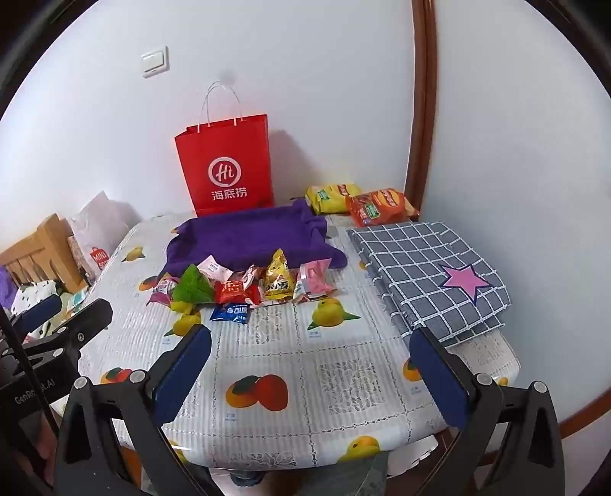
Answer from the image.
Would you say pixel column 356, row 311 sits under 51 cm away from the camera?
yes
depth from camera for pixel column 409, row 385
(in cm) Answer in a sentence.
The camera is 26.6 cm from pixel column 409, row 385.
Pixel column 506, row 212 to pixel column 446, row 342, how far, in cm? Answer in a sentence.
I'd say 34.8 cm.
